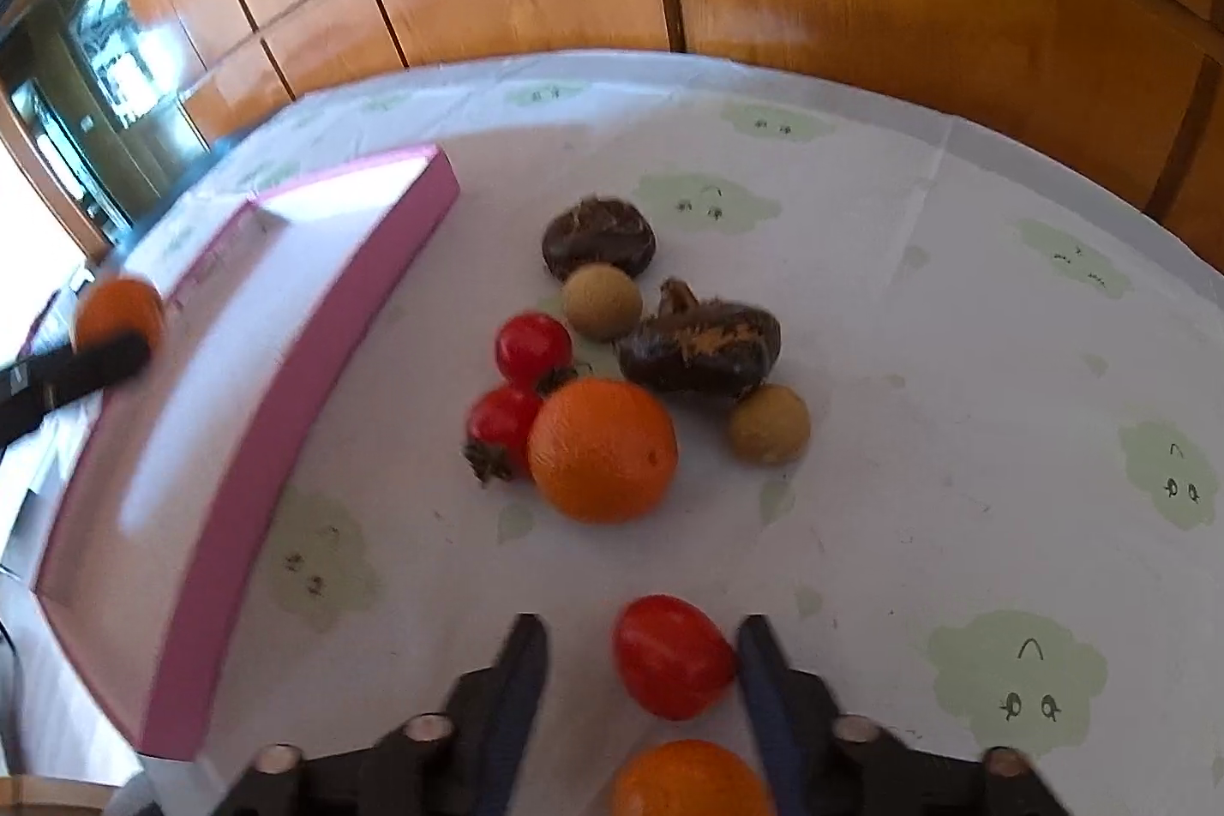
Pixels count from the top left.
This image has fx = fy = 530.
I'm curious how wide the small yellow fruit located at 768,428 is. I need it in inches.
0.9 in

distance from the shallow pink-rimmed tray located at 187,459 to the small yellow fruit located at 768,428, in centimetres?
26.0 cm

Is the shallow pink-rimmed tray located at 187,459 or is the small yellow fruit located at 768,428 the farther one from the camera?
The shallow pink-rimmed tray

